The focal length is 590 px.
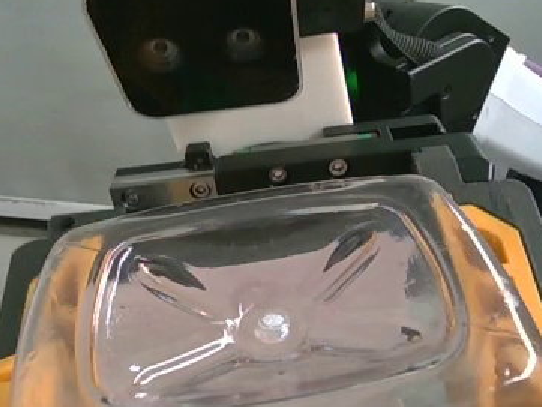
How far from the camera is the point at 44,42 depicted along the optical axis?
0.726 m

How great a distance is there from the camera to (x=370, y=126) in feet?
0.541

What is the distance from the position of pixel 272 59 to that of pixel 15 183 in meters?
0.747

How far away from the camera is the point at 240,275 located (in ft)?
0.252

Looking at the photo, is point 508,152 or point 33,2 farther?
point 33,2

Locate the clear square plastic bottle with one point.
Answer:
[274, 401]

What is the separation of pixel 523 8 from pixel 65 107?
1.935 feet

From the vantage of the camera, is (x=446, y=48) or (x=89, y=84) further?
(x=89, y=84)

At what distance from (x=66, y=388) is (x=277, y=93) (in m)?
0.089

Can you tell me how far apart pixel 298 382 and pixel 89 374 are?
0.024 m

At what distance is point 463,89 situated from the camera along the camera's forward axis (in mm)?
251

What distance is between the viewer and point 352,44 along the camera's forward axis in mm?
243

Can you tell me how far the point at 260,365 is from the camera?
6.8 cm

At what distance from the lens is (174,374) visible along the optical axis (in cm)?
6.7

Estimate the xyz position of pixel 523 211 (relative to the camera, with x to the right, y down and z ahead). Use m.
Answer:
(0.057, 0.002, 0.133)

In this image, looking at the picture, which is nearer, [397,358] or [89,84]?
[397,358]

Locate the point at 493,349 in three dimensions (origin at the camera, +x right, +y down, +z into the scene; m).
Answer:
(0.025, 0.017, 0.068)

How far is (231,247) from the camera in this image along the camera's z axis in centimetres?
7.9
